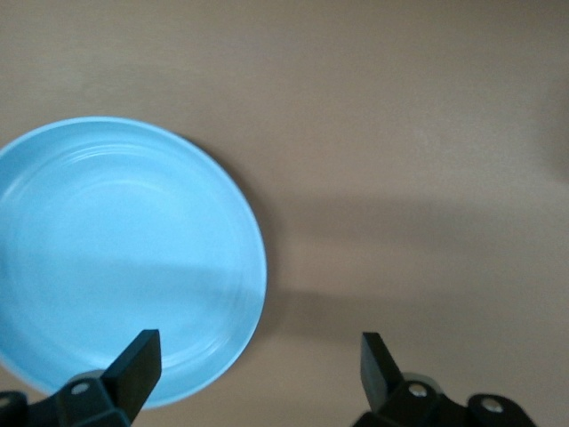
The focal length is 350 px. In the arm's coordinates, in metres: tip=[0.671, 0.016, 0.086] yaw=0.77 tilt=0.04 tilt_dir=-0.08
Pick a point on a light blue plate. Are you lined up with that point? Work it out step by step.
Light blue plate: pixel (129, 235)
Going straight down, the gripper lands at: (266, 291)
Error right in the picture: about -0.093 m
Error up in the picture: about 0.037 m
Picture right, in the arm's axes = (cos(yaw), sin(yaw)) = (cos(0.77), sin(0.77)) = (0.718, 0.696)
Picture up, in the arm's axes = (-sin(yaw), cos(yaw)) = (-0.696, 0.718)
Move = error right * picture right + error up * picture up = -0.093 * (0.718, 0.696) + 0.037 * (-0.696, 0.718) = (-0.093, -0.038) m
New position = tip + move = (0.671, 0.016) + (-0.093, -0.038) = (0.578, -0.022) m
Length of the move = sqrt((-0.093)^2 + (-0.038)^2) = 0.100 m
Lined up (within 0.02 m)? 0.100 >= 0.02, so no
